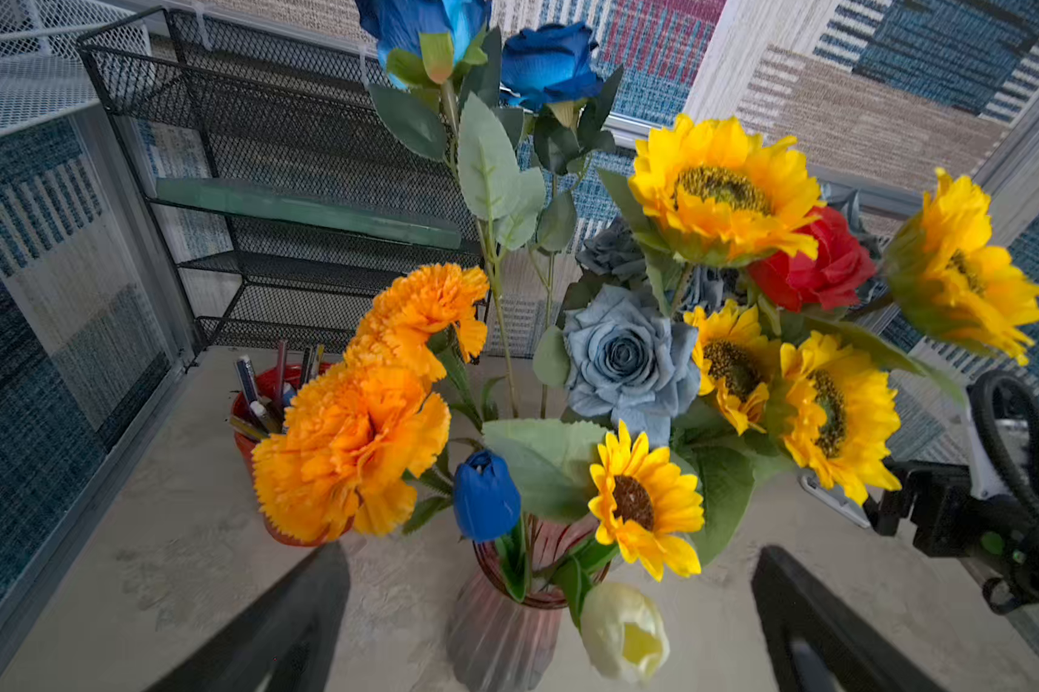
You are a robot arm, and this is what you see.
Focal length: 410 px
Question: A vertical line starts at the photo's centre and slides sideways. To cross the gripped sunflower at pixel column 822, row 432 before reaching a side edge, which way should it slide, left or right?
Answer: right

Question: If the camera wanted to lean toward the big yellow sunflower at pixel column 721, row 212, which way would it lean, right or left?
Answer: right

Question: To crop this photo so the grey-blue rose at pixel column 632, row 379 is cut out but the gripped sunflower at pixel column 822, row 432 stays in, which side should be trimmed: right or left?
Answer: left

